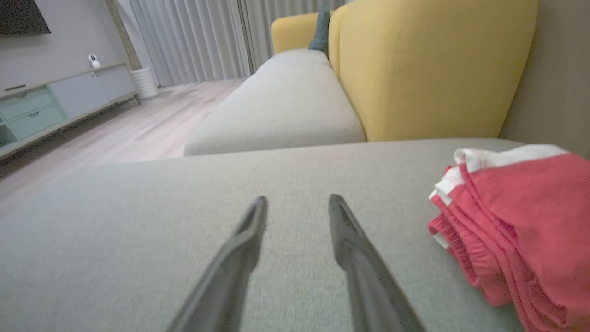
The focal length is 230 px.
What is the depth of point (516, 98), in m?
0.50
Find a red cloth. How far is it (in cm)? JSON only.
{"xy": [513, 220], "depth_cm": 16.8}
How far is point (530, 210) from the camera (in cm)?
17.7
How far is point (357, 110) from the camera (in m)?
0.79
